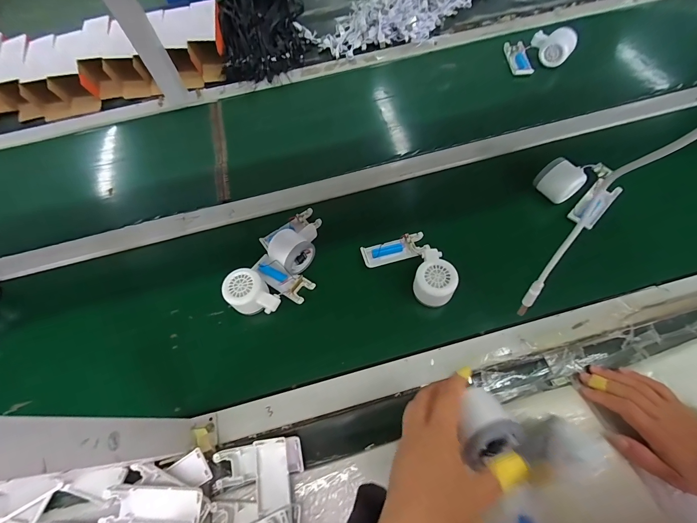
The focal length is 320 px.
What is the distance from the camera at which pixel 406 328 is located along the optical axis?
58.1 centimetres

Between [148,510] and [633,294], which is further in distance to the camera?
[633,294]

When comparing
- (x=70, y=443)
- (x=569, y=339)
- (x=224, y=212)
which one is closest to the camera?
(x=70, y=443)

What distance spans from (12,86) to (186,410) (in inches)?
33.16

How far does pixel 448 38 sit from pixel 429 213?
0.438 metres

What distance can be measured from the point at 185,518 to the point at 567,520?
1.336 feet

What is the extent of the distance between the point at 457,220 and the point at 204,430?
55.9 cm

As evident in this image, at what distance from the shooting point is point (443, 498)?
0.238 m

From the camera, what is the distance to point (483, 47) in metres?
0.739

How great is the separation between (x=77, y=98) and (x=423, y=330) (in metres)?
0.914

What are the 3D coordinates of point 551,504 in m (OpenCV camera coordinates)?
(0.210, 0.251, 0.335)

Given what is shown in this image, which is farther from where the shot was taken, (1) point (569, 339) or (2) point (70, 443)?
(1) point (569, 339)

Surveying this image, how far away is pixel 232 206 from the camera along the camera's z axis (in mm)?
584

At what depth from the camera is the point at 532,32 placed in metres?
0.691

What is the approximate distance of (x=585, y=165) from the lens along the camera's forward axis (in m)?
0.557

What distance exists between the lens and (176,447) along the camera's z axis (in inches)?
15.51

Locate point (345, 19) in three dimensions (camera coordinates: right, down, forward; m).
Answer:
(-0.008, -0.600, 0.803)

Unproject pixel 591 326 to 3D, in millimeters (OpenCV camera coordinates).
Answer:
(341, 91, 454)

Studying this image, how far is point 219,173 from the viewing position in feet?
2.089

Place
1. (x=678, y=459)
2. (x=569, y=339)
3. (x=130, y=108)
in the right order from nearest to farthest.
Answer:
(x=678, y=459)
(x=569, y=339)
(x=130, y=108)

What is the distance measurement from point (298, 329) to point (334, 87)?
550 mm

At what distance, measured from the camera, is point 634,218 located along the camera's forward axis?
98.9 cm

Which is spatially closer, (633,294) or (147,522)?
(147,522)
